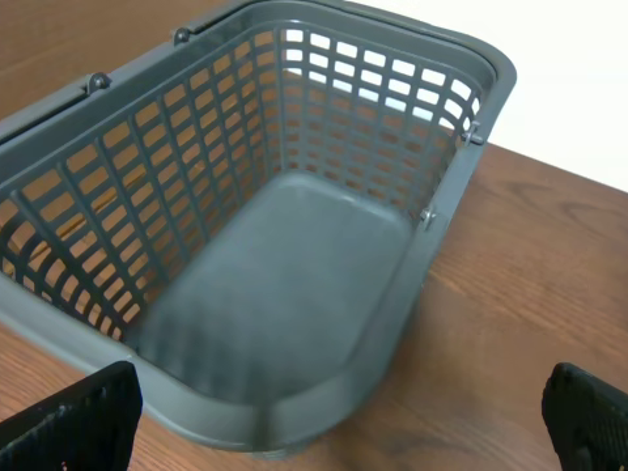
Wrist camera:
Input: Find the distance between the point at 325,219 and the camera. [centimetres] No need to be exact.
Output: roughly 60 cm
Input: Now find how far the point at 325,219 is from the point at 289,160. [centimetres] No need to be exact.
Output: roughly 11 cm
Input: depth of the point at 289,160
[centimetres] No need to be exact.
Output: roughly 63 cm
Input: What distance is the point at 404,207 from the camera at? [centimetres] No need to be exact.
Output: roughly 59 cm
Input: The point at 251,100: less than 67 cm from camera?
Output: yep
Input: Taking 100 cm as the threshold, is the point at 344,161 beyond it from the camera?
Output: nope
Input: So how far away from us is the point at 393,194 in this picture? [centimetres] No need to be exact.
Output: roughly 59 cm
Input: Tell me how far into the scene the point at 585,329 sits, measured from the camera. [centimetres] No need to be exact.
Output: roughly 51 cm
